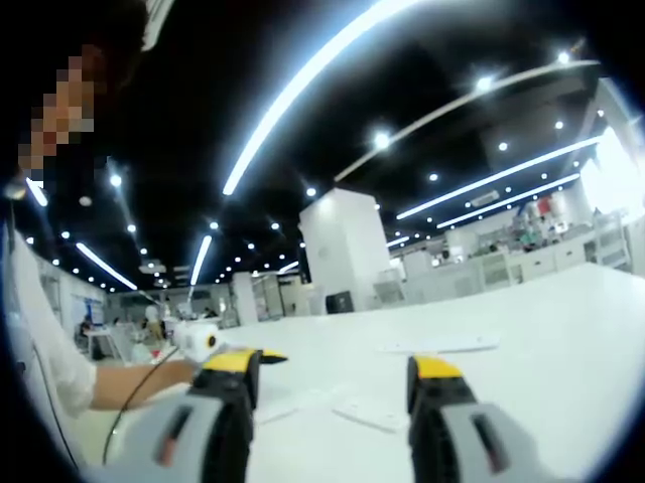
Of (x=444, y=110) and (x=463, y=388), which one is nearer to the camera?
(x=463, y=388)

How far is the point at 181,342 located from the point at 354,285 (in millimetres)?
2808

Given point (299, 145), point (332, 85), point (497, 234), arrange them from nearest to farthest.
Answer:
1. point (332, 85)
2. point (299, 145)
3. point (497, 234)

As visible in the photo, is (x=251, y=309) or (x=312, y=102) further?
(x=251, y=309)

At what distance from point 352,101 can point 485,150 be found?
2925mm

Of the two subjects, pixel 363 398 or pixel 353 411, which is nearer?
pixel 353 411

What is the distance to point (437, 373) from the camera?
0.259 ft

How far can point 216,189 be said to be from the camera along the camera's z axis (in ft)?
9.02

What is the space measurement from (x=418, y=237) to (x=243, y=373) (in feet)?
17.56

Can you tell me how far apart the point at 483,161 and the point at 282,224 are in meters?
4.54

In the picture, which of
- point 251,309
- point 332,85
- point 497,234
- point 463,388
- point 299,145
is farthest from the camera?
point 251,309

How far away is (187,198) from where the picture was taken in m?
2.67

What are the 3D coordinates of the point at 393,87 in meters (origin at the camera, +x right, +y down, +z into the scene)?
(0.707, -1.961, 1.730)

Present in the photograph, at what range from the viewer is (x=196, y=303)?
459.1 centimetres

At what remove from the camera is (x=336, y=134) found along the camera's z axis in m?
2.40

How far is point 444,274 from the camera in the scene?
1062 mm

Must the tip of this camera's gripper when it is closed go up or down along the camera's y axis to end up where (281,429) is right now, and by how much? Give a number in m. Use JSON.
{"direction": "down", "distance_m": 0.157}

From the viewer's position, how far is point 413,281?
1.25m

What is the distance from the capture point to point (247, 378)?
0.08 metres

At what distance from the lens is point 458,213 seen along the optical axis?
4.64 metres

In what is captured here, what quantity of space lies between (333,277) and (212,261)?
343.7 centimetres

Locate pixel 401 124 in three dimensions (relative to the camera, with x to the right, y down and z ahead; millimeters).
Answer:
(954, -1837, 2331)

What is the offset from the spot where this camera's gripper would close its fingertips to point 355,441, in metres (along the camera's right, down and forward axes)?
(0.014, 0.133, 0.031)

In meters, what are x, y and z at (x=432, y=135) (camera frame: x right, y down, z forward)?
(1.571, -1.924, 2.590)

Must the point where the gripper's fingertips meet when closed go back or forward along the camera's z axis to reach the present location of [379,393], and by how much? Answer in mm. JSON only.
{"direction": "forward", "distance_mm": 127}

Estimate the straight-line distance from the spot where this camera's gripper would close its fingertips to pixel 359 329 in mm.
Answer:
659

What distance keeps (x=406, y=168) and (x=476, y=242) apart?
2.77 metres
